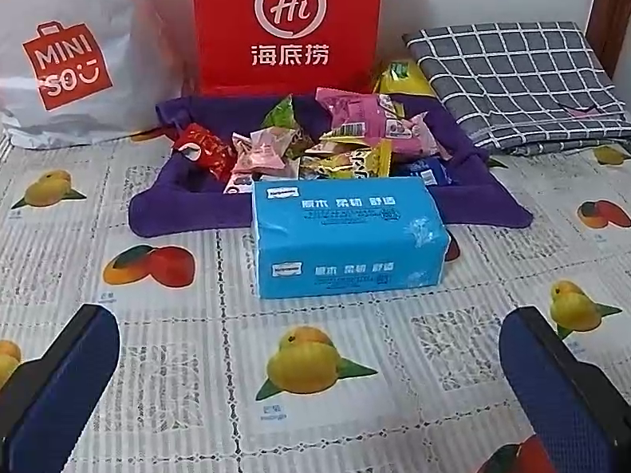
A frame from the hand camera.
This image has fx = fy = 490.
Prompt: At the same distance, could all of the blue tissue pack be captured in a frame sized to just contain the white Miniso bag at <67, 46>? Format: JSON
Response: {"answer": "yes"}

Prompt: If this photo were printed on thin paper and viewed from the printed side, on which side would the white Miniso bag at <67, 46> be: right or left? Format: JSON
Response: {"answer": "left"}

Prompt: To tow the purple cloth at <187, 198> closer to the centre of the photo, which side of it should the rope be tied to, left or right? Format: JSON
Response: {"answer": "right"}

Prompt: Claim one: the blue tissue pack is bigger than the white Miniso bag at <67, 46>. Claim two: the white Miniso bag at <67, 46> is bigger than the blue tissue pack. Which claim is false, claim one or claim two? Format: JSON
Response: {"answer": "claim one"}

